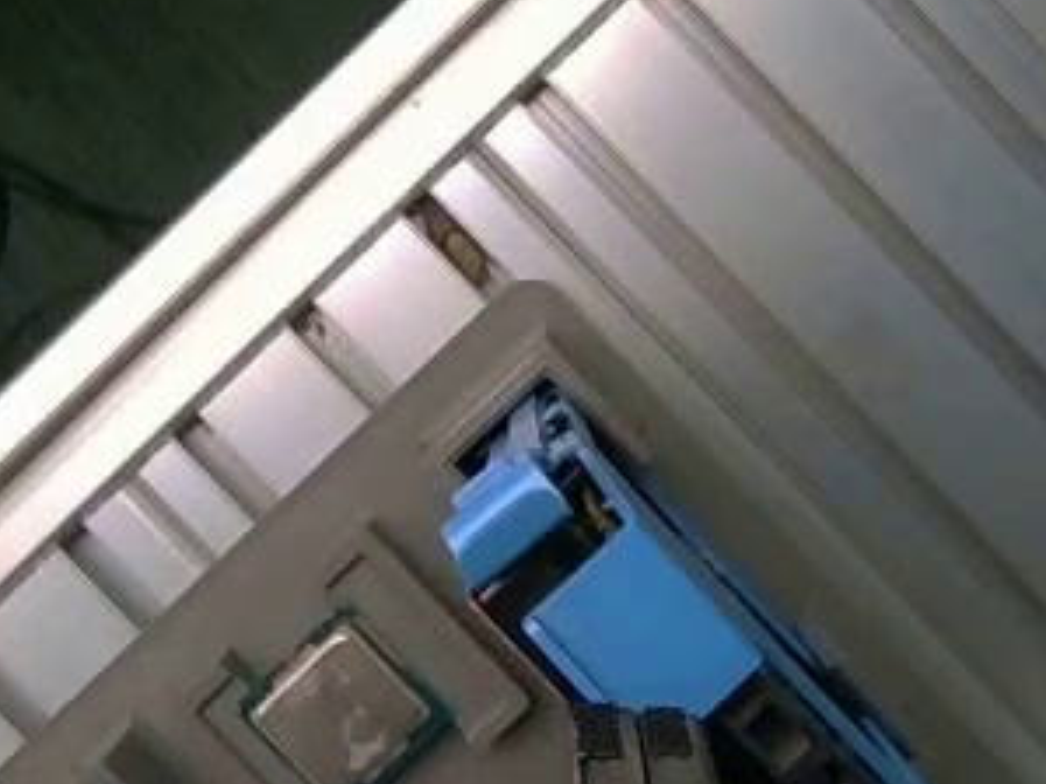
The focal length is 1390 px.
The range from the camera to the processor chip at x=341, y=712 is 325 millimeters.
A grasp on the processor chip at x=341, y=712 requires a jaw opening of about 36 millimeters.
